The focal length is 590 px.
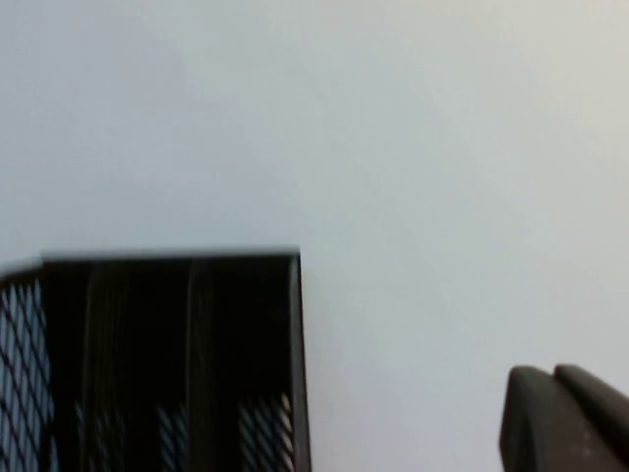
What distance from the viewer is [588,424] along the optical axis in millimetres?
92

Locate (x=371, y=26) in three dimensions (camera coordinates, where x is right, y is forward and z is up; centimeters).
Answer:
(5.3, 54.5, 20.2)

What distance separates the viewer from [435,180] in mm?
562

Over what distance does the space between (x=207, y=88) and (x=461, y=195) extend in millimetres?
255

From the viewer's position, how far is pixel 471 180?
22.20 inches

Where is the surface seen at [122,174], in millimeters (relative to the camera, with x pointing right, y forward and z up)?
(-174, 550, 68)

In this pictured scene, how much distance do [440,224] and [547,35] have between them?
19.7 cm

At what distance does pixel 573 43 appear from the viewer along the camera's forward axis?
0.553 metres

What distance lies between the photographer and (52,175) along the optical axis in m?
0.548

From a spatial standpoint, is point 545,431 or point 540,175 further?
point 540,175

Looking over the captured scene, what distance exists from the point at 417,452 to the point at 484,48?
15.38 inches

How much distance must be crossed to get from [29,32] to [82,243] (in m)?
0.191

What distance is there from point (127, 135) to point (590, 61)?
0.431m

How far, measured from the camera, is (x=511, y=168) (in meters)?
0.564

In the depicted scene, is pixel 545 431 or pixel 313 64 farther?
pixel 313 64

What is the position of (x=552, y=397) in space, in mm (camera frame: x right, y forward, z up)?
(40, 99, -25)

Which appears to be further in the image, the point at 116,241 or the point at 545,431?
the point at 116,241

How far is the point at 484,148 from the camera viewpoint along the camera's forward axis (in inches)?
22.09

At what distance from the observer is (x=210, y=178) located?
553mm

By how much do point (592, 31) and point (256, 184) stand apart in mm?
340

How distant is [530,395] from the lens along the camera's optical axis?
0.102 meters
